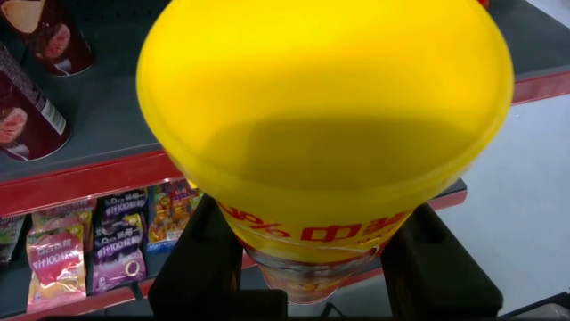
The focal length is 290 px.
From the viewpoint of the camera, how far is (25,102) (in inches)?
11.01

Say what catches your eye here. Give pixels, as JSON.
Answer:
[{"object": "held can", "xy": [321, 116]}]

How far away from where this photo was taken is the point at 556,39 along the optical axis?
481 mm

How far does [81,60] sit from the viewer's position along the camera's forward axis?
40.2 centimetres

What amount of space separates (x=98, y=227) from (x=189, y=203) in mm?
224

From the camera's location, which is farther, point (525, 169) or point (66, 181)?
point (525, 169)

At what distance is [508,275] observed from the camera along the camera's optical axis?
3.908 ft

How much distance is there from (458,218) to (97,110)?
1421mm

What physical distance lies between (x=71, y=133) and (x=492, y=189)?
5.370 ft

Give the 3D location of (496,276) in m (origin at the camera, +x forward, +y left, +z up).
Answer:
(1.183, -0.854, -0.443)

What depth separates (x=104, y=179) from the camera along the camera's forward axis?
318mm

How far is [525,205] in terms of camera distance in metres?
1.36

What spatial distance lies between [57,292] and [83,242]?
10.5 centimetres

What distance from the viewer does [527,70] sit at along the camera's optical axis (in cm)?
42.4

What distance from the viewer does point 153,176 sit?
0.33 metres

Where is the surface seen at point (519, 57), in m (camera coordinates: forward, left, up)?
(0.446, -0.358, 0.168)

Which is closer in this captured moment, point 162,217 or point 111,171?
point 111,171

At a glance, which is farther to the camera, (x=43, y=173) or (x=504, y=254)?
(x=504, y=254)
